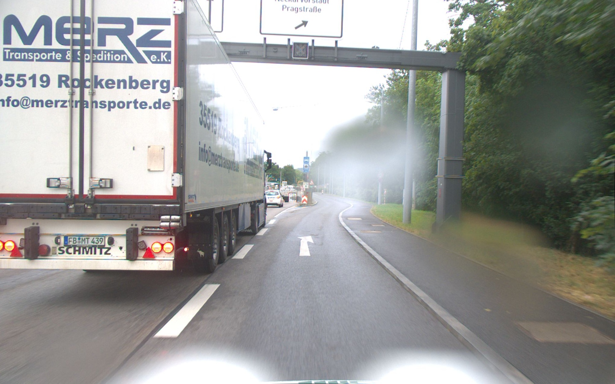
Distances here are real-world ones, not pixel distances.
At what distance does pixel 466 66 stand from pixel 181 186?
1243 centimetres

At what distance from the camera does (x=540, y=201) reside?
1544 cm

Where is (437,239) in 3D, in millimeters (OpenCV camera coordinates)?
(3557, 1369, 14778)

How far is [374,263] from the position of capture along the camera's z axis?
1073 cm

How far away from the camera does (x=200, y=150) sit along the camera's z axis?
290 inches

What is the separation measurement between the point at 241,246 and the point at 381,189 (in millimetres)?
51415

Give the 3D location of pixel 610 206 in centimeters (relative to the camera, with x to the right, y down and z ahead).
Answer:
(377, 21, 654)

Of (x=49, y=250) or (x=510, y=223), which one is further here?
(x=510, y=223)

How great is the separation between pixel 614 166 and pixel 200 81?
5622 mm

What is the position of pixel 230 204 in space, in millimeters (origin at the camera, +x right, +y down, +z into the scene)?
(-1710, 320, 10748)

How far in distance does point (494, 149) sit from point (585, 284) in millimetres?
7858

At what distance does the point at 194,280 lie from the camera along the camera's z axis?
863 centimetres

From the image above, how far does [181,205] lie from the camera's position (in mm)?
6238

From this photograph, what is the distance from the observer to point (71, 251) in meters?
5.96

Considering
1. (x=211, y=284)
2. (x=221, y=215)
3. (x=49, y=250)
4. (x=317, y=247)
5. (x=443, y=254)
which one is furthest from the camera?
(x=317, y=247)

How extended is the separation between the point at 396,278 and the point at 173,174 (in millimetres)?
4657

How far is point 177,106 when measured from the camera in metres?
6.06

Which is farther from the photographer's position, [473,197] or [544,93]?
[473,197]

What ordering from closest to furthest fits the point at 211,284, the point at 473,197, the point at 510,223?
1. the point at 211,284
2. the point at 510,223
3. the point at 473,197

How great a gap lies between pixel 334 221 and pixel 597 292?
17.5 meters

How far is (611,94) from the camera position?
9135 mm

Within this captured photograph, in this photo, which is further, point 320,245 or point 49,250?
point 320,245

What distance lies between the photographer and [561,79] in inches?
436
